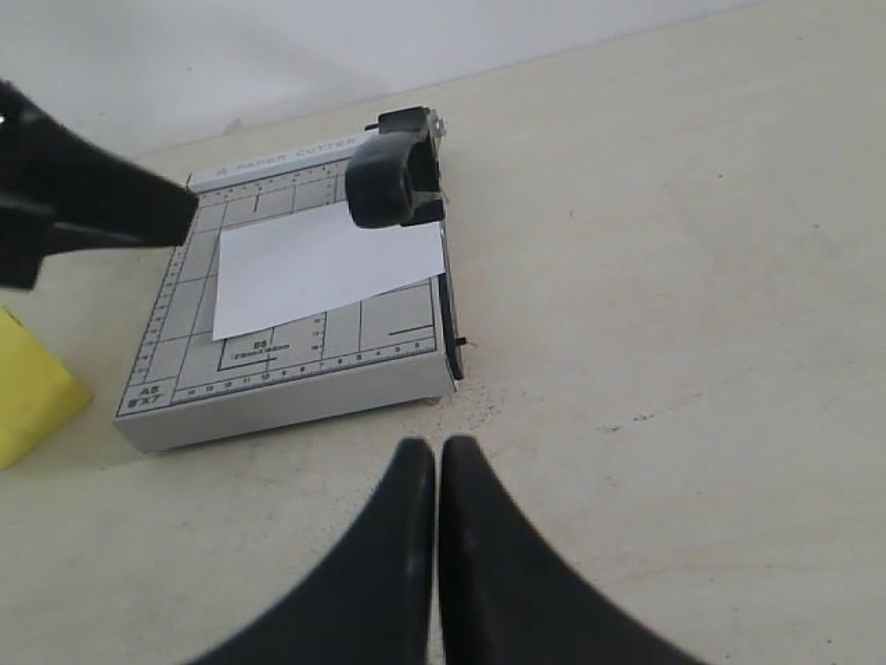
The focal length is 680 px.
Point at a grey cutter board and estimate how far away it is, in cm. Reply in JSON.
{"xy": [377, 352], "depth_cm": 34.1}
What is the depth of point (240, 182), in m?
0.494
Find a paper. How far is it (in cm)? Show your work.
Pixel: (302, 263)
Endpoints: (217, 287), (440, 230)
Size in the image = √((440 − 217)² + (287 − 230)²) = 230 px
Physical size ≈ 13.8 cm
Depth = focal length × physical size ÷ size in the image = 680 × 13.8 ÷ 230 = 40.8 cm
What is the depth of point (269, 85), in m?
0.611
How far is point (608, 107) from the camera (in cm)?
51.9
